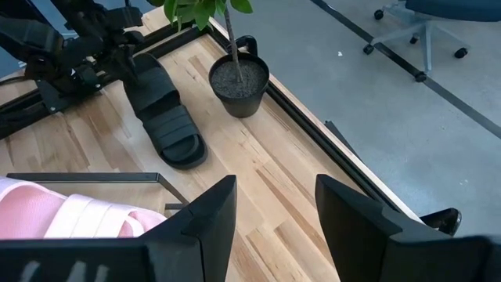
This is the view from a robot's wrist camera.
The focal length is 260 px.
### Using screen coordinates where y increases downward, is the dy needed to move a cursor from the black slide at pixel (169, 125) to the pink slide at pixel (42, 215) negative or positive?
Positive.

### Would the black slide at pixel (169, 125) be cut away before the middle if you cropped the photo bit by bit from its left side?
Yes.

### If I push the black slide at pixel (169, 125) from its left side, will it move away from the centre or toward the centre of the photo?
Toward the centre.

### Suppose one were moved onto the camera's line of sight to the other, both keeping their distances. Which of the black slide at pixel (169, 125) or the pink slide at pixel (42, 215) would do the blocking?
The pink slide.

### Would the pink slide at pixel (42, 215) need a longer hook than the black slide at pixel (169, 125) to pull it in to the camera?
No.

